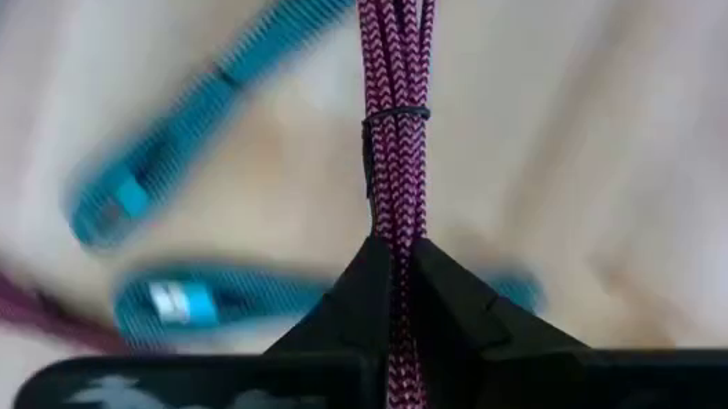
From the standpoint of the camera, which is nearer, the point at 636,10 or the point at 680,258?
the point at 636,10

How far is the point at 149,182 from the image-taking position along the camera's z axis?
6.73 inches

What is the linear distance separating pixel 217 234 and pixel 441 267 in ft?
0.381

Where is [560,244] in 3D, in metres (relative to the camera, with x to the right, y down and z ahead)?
(0.077, 0.016, 0.177)

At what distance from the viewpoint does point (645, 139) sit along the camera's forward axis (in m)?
0.166

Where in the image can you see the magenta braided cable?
(395, 105)

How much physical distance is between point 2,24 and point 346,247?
5.98 inches

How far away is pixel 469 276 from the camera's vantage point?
86mm

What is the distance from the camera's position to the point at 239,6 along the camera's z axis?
157 mm

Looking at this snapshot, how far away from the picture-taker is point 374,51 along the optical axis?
0.365 feet

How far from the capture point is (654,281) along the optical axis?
0.591 feet

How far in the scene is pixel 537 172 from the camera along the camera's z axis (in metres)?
0.170

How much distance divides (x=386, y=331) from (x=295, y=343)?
0.045 ft

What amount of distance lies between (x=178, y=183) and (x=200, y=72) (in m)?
0.044

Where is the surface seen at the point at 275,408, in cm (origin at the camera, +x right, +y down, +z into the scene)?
(-0.7, 1.6, 3.7)

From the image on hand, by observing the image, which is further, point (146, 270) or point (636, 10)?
point (146, 270)

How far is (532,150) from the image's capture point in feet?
0.552
